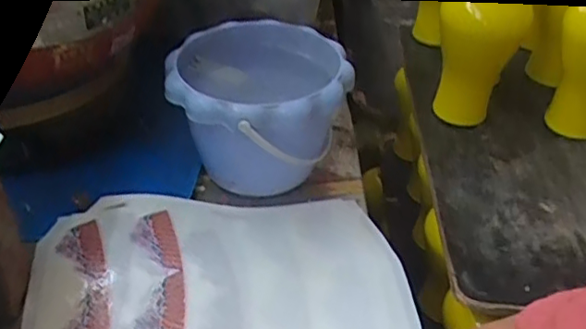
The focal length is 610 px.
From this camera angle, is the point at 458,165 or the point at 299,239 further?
the point at 458,165

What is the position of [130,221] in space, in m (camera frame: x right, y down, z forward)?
(-0.133, 0.047, 0.497)

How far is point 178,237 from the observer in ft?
1.605

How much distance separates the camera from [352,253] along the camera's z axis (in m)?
0.499

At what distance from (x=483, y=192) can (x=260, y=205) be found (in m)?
0.307

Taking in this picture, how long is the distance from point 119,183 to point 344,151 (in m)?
0.220

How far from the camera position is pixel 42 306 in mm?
446

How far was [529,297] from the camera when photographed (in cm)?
57.2

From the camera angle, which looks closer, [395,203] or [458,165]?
[458,165]

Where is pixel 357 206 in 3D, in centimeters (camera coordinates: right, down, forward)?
(5.8, 3.8, 54.3)

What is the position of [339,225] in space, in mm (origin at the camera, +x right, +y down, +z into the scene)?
(40, 52, 523)

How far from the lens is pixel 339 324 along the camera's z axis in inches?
17.73

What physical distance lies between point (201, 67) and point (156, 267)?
0.637ft

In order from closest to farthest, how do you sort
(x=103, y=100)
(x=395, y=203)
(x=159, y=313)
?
1. (x=159, y=313)
2. (x=103, y=100)
3. (x=395, y=203)

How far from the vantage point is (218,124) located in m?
0.468

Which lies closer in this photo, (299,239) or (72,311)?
(72,311)

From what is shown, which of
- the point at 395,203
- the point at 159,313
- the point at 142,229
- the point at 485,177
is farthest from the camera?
the point at 395,203

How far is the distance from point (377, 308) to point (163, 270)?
0.167m

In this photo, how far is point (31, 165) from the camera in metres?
0.540

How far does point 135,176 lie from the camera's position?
0.579 m

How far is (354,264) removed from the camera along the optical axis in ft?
1.611

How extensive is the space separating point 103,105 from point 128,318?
0.211 meters

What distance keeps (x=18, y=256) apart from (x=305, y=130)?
0.233 metres
